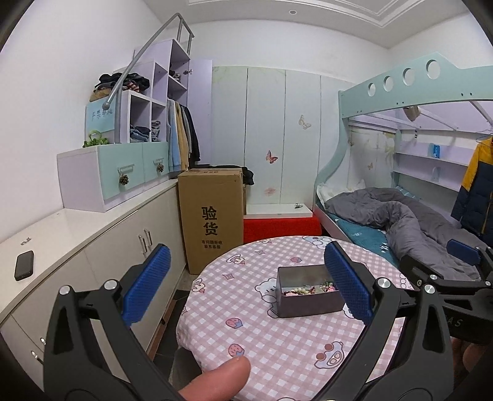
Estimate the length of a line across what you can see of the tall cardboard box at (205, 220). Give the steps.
Physical size ≈ 45.0 cm
Edges: (181, 222), (243, 218)
Size in pixels = sqrt((243 - 181)^2 + (222 - 218)^2) = 62 px
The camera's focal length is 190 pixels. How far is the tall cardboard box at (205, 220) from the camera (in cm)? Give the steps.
Distance = focal length * physical size / size in pixels = 190 * 45.0 / 62 = 137.9 cm
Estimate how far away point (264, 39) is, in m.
1.616
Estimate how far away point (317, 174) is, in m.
1.973
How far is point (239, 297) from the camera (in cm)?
37.3
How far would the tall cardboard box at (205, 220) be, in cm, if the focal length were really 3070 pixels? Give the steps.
Distance = focal length * physical size / size in pixels = 3070 * 45.0 / 62 = 2228.2 cm
